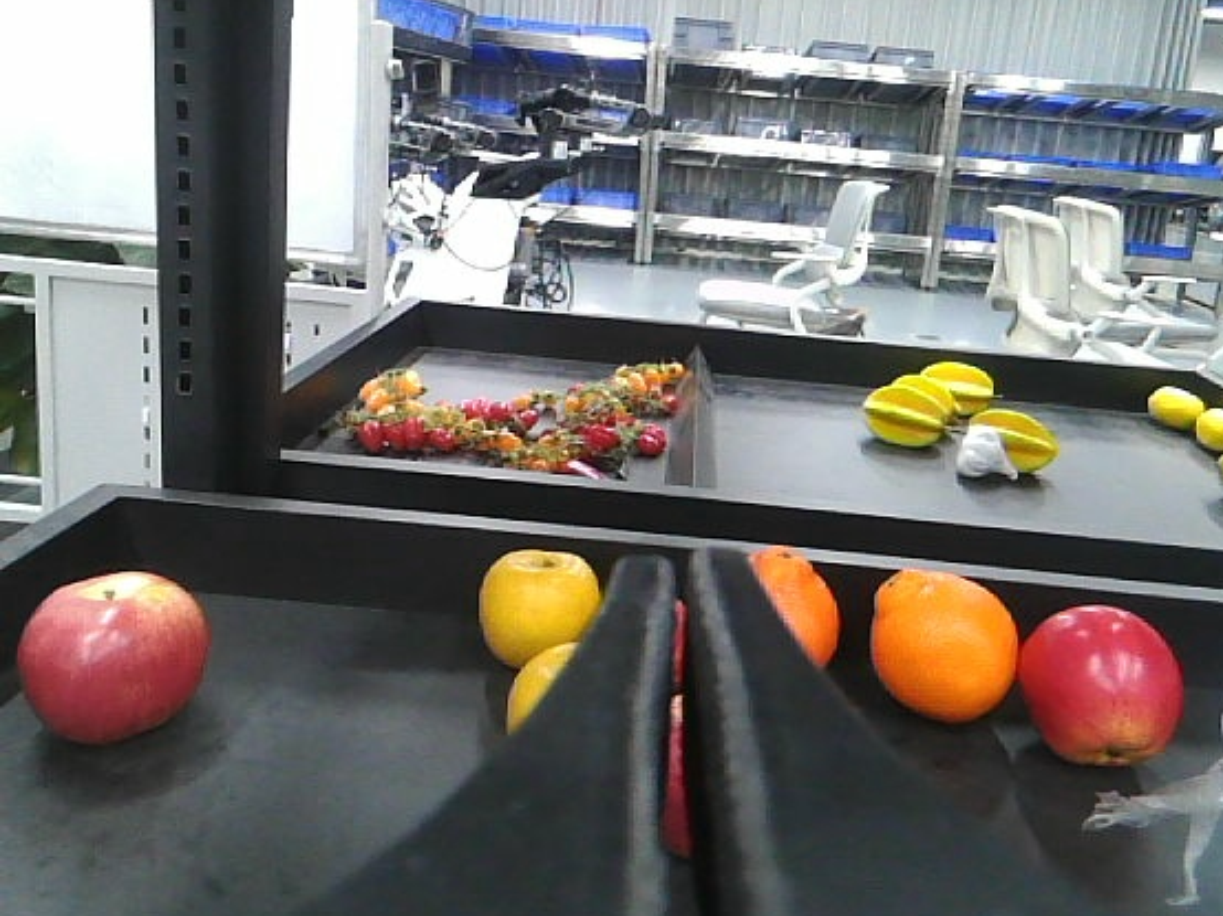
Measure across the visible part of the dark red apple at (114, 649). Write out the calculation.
True span ≈ 8.7 cm
Opposite edges: (95, 579), (137, 734)
Apparent span = √((137 − 95)² + (734 − 579)²) = 161 px
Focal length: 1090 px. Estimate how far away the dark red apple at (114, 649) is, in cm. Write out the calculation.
Depth = focal length × true span / apparent span = 1090 × 8.7 / 161 = 58.9 cm
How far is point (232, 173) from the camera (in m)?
0.774
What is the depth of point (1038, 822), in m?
0.614
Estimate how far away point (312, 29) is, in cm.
136.9
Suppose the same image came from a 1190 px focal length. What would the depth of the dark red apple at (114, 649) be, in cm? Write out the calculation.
Depth = focal length × true span / apparent span = 1190 × 8.7 / 161 = 64.3 cm
